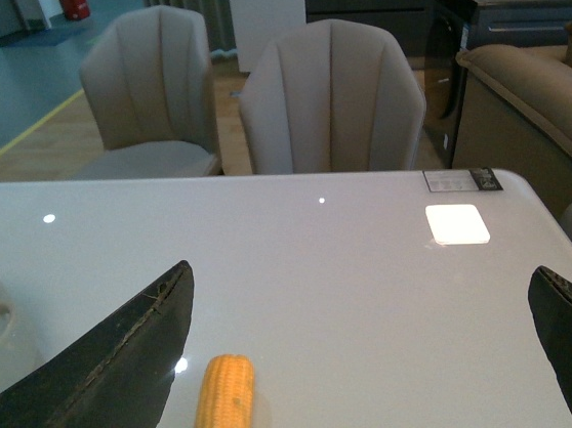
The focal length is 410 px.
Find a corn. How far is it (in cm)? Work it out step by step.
Location: (228, 384)
Opposite edges: (201, 390), (252, 394)
Apparent size = sqrt((252 - 201)^2 + (394 - 390)^2) = 51 px
Actual size: about 4.7 cm
Depth = focal length * actual size / apparent size = 410 * 4.7 / 51 = 37.8 cm
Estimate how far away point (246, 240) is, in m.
0.661
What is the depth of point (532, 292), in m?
0.100
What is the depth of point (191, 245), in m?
0.650
